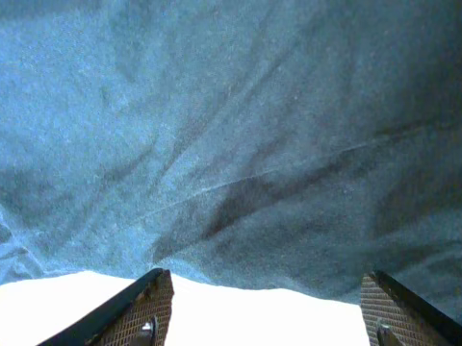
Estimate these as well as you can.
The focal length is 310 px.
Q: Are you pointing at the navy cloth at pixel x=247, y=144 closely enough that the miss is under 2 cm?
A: no
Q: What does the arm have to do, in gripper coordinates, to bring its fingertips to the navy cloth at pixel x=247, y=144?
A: 0.7 cm to the left, 3.1 cm up, 4.1 cm forward
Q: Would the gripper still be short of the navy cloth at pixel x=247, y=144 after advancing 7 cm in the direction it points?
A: no
